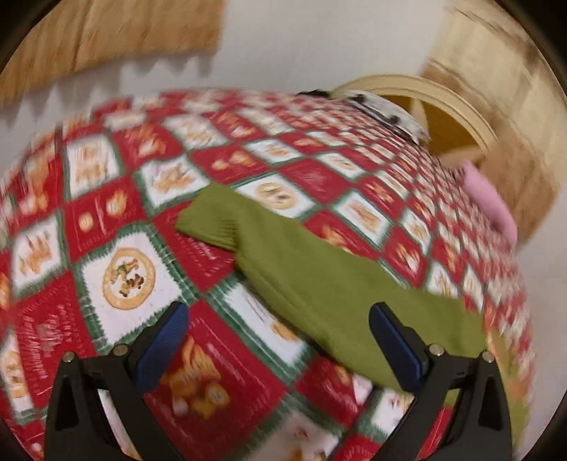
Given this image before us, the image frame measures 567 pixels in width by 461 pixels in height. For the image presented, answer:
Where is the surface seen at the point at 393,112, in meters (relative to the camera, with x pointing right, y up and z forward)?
(0.730, 0.810, 1.042)

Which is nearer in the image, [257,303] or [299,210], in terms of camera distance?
[257,303]

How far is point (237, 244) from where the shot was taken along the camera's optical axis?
0.189 m

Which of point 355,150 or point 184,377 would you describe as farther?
point 355,150

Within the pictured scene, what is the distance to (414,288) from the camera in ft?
0.741

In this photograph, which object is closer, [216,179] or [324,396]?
[324,396]

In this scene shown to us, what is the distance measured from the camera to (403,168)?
1.987 feet

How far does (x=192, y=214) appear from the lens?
0.201m

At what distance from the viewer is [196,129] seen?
337 mm

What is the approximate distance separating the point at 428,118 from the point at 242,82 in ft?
4.724

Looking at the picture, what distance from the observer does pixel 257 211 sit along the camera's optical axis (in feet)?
0.733

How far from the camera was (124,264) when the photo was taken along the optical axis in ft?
0.483

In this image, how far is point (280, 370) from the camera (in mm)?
134

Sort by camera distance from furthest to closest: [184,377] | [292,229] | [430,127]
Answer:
1. [430,127]
2. [292,229]
3. [184,377]

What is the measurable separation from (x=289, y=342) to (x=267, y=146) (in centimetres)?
32.3

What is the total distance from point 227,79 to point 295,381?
1747 mm

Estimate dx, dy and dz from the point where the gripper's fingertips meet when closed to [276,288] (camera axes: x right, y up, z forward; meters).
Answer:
(0.000, -0.001, 0.038)

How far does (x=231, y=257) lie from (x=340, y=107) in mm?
1291

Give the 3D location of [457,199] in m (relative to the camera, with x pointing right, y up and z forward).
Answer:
(0.797, 0.192, 0.703)

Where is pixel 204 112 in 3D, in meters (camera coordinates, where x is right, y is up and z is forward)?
(-0.163, 0.292, 0.408)

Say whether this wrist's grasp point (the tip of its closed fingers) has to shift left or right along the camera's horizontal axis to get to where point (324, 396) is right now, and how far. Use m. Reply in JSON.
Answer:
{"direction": "right", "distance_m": 0.035}

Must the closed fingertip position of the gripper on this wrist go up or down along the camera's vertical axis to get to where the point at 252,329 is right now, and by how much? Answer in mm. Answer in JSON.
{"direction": "down", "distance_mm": 29}

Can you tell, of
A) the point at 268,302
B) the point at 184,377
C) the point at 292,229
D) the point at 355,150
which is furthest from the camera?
the point at 355,150

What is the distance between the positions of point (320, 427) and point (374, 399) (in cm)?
5.4

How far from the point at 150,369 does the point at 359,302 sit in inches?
7.06

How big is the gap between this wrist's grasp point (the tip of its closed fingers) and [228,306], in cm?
4.6

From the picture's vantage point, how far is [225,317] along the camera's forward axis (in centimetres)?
15.0
